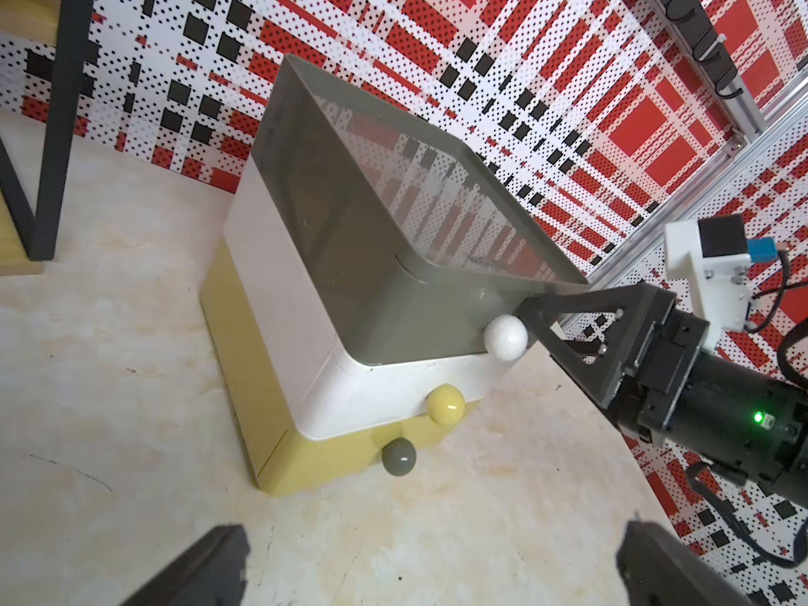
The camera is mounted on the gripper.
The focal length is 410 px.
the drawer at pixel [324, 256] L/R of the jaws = left
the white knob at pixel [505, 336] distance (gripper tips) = 17.5 centimetres
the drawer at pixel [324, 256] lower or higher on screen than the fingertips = higher
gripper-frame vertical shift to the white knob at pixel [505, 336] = 4.1 centimetres down
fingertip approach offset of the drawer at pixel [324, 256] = 16.3 centimetres
